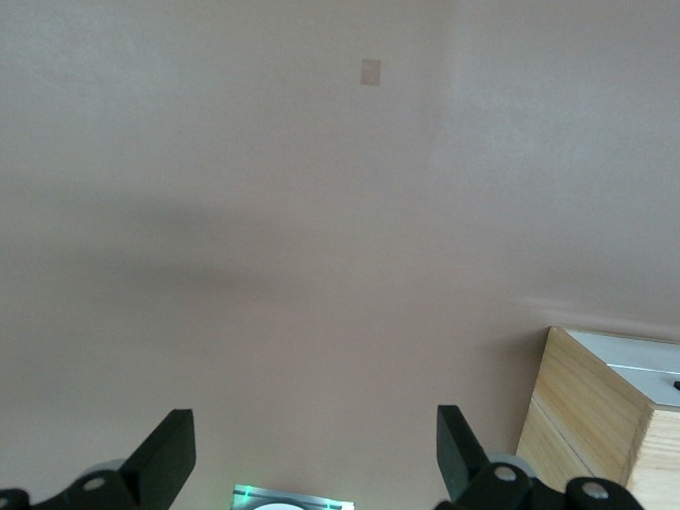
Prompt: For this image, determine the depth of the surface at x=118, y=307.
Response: Approx. 58.6 cm

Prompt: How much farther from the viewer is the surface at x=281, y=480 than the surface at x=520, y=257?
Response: Approx. 9.4 cm

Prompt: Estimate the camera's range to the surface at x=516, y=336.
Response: Approx. 59.3 cm

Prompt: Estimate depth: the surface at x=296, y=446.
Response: Approx. 64.1 cm

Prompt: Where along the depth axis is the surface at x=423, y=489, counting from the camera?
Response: Approx. 66.0 cm

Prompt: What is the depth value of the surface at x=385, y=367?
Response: Approx. 60.6 cm

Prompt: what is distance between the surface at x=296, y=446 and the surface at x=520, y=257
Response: Approx. 43.9 cm

